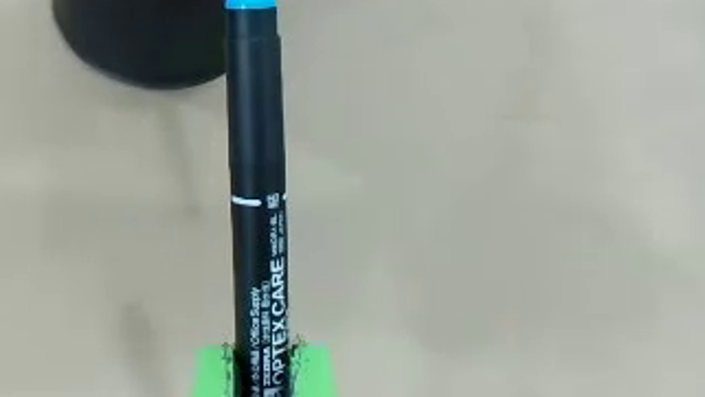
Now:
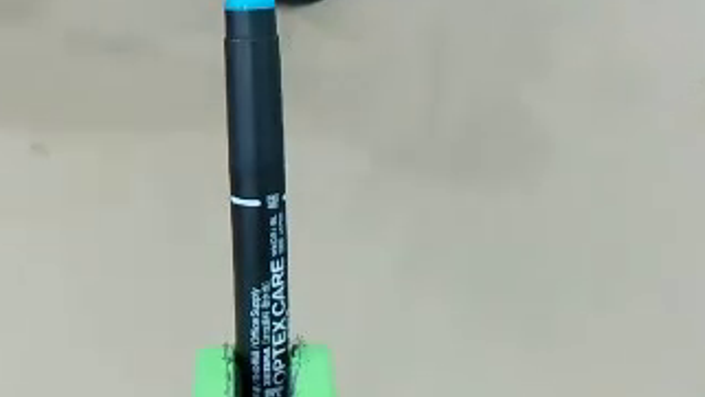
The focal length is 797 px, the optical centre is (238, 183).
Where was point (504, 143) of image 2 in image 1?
[569, 295]
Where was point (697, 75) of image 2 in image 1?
out of view
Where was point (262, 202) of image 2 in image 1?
moved
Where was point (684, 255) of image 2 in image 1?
out of view
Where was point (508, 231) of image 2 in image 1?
out of view
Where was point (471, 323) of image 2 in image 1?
out of view
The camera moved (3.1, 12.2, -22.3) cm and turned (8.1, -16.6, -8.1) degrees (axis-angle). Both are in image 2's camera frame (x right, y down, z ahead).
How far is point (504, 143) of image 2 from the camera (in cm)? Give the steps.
Match in image 1: (569, 295)
Lens distortion: too large to triangulate
Depth: about 44.3 cm
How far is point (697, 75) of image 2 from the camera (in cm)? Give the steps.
Match in image 1: out of view, so can't triangulate
Depth: about 46.9 cm
